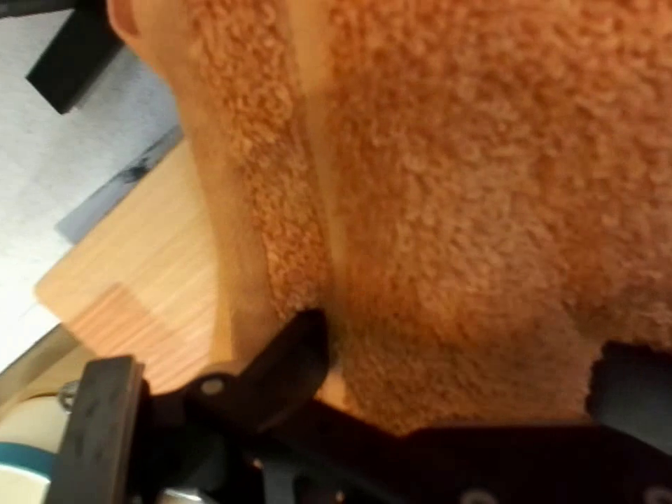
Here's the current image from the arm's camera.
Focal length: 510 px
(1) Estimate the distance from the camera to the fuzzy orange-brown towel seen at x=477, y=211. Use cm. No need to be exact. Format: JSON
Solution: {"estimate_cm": 11}
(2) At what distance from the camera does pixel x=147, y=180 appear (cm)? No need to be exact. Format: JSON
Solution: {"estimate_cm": 14}
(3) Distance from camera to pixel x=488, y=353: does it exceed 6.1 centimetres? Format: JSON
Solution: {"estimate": true}
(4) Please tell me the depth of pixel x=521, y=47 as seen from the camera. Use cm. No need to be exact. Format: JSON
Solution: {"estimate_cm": 10}
